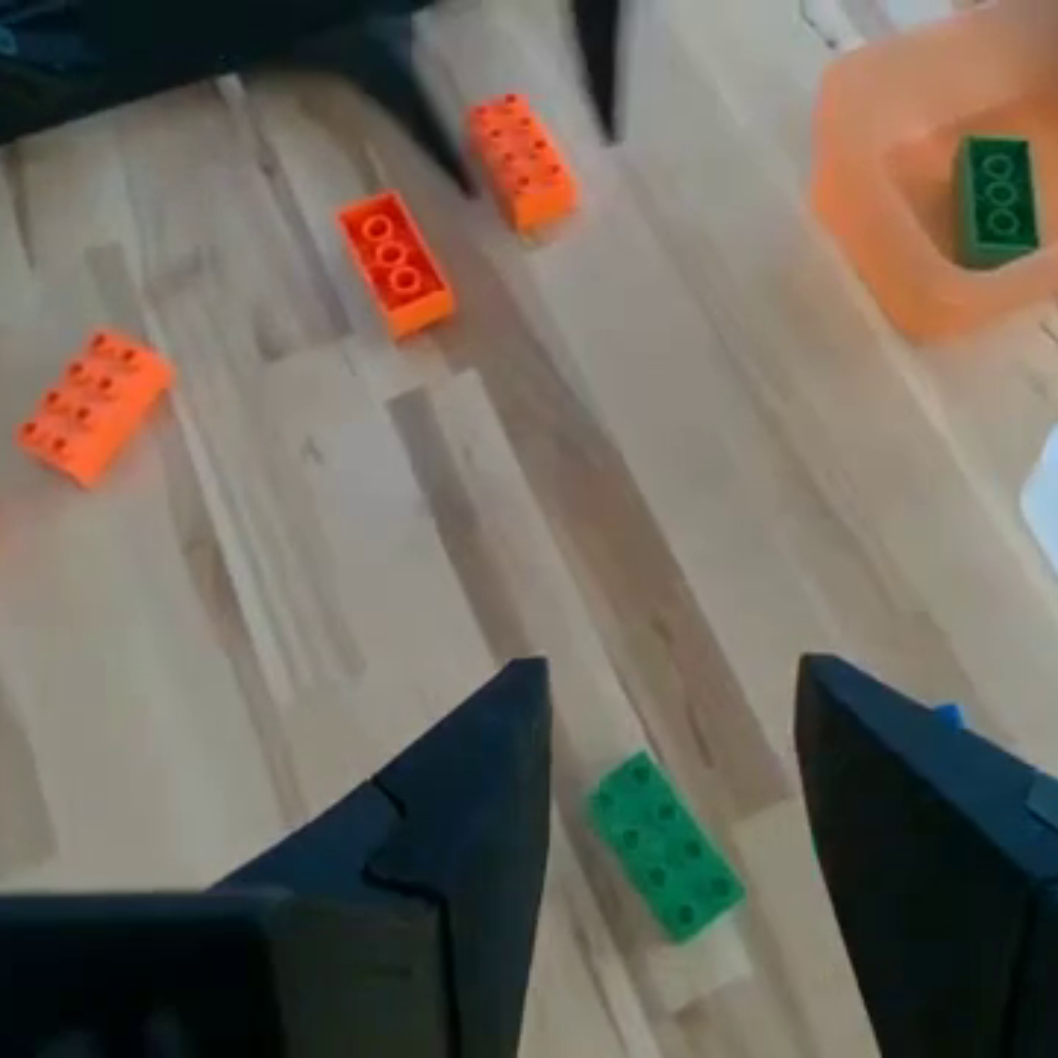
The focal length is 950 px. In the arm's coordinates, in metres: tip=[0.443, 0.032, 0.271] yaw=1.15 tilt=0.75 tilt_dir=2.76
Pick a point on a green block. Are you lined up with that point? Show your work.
Green block: at (662, 841)
Where the gripper would land, going straight down: (646, 847)
Gap right in the picture ~ 0.006 m
Gap up in the picture ~ 0.003 m
Picture right, in the arm's axes = (cos(yaw), sin(yaw)) = (cos(1.15), sin(1.15)) = (0.408, 0.913)
Picture up, in the arm's axes = (-sin(yaw), cos(yaw)) = (-0.913, 0.408)
Move = gap right * picture right + gap up * picture up = 0.006 * (0.408, 0.913) + 0.003 * (-0.913, 0.408) = (0.000, 0.007) m
Goal = tip + move = (0.443, 0.032) + (0.000, 0.007) = (0.443, 0.039) m
Distance to move = sqrt(0.000**2 + 0.007**2) = 0.007 m
Lined up (within 0.02 m)? 0.007 < 0.02, so yes
